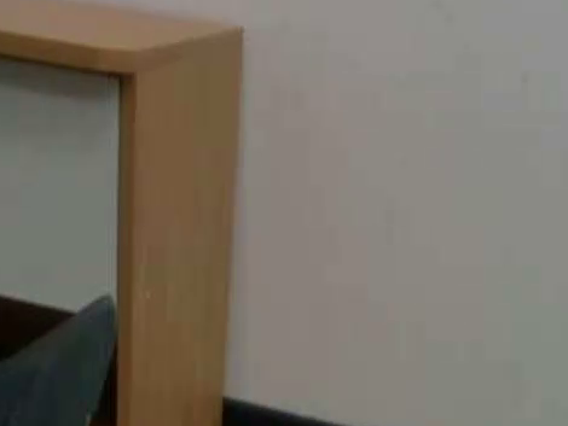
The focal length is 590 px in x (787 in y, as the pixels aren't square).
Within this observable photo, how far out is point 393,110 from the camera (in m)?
0.749

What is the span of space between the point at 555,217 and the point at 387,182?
0.219 meters

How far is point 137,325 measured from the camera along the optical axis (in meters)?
0.496

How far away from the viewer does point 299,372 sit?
85.8cm

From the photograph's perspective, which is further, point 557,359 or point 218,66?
point 557,359

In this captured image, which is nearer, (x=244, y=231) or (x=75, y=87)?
(x=75, y=87)

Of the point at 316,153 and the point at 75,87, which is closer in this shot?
the point at 75,87

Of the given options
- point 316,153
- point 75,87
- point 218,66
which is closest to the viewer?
point 75,87

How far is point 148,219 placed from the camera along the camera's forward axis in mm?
495

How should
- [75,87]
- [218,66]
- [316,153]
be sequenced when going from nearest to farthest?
[75,87], [218,66], [316,153]

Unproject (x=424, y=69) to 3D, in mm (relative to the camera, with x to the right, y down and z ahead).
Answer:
(176, -134, 731)

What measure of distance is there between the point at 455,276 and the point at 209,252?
332mm

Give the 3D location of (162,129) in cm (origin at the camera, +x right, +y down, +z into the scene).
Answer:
(-10.2, -5.3, 50.7)

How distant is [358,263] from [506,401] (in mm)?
260

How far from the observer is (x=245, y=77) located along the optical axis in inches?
30.39

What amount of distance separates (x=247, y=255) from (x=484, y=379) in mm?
359

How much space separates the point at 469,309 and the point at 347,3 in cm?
34.8

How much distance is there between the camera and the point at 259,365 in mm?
866

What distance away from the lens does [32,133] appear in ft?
1.510

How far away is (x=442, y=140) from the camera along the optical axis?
74.6cm

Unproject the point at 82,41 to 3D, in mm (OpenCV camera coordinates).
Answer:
(-143, -92, 429)

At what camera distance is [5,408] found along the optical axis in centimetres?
8.6

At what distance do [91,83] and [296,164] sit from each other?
0.382 metres
